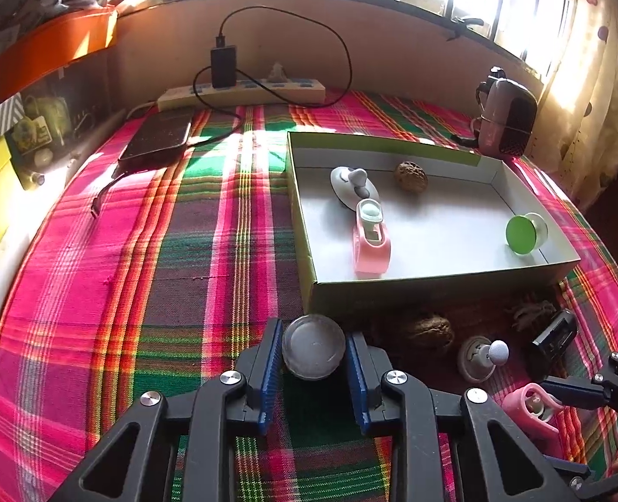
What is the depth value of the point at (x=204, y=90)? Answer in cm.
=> 32.8cm
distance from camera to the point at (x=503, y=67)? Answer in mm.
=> 411mm
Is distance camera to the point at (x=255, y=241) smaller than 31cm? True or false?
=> true
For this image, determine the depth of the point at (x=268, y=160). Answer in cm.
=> 23.2cm
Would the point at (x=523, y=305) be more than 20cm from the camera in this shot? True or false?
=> false
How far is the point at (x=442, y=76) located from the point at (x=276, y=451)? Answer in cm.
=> 66.0cm
